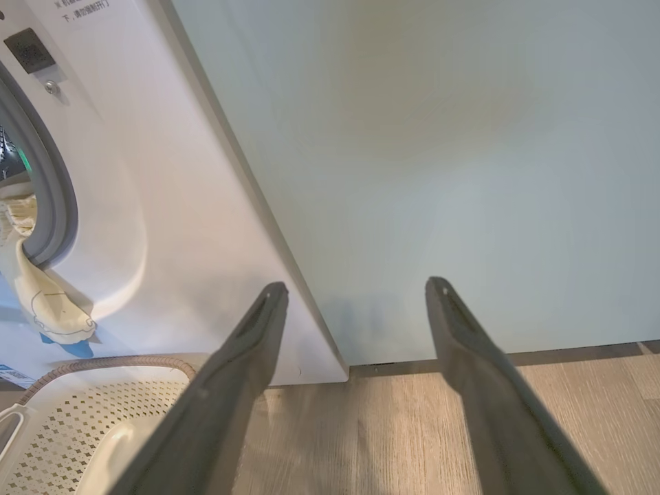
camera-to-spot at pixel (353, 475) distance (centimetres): 42.1
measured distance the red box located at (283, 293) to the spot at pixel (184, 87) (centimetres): not in this picture
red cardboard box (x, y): can't see any red cardboard box
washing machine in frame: yes
